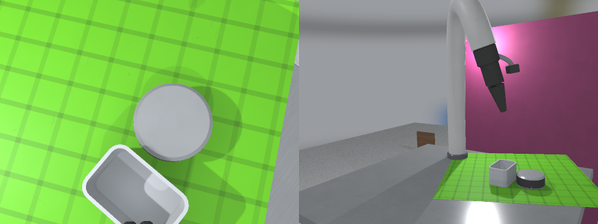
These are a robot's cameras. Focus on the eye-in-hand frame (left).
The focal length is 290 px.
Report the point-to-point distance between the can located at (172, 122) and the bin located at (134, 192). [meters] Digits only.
0.092
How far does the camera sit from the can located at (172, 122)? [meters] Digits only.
0.310
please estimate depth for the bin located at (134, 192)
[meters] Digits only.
0.328
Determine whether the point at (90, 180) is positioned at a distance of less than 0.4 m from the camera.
Yes
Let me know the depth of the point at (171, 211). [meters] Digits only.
0.324
